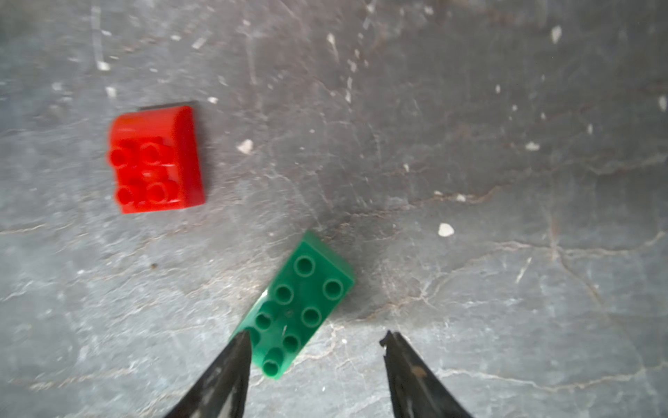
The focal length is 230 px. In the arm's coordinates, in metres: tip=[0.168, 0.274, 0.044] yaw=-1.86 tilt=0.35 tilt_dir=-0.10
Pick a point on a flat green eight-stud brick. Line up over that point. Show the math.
Flat green eight-stud brick: pixel (296, 307)
Spot straight below the gripper: (324, 329)
Gap right in the picture: about -0.013 m
Gap up in the picture: about 0.009 m
Picture right, in the arm's axes = (cos(yaw), sin(yaw)) = (cos(-1.86), sin(-1.86)) = (-0.285, -0.958)
Picture up, in the arm's axes = (-sin(yaw), cos(yaw)) = (0.958, -0.285)
Move = gap right * picture right + gap up * picture up = -0.013 * (-0.285, -0.958) + 0.009 * (0.958, -0.285) = (0.012, 0.010) m
New position = tip + move = (0.168, 0.274) + (0.012, 0.010) = (0.180, 0.284) m
Distance to move = sqrt(0.012^2 + 0.010^2) = 0.016 m
Lined up before moving (within 0.02 m)? 0.016 < 0.02, so yes
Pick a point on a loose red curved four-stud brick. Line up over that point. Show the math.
Loose red curved four-stud brick: pixel (155, 159)
Spot straight below the gripper: (324, 329)
Gap right in the picture: about -0.078 m
Gap up in the picture: about 0.070 m
Picture right, in the arm's axes = (cos(yaw), sin(yaw)) = (cos(-1.86), sin(-1.86)) = (-0.285, -0.958)
Picture up, in the arm's axes = (-sin(yaw), cos(yaw)) = (0.958, -0.285)
Move = gap right * picture right + gap up * picture up = -0.078 * (-0.285, -0.958) + 0.070 * (0.958, -0.285) = (0.089, 0.055) m
New position = tip + move = (0.168, 0.274) + (0.089, 0.055) = (0.257, 0.329) m
Distance to move = sqrt(0.089^2 + 0.055^2) = 0.105 m
Lined up before moving (within 0.02 m)? 0.105 >= 0.02, so no
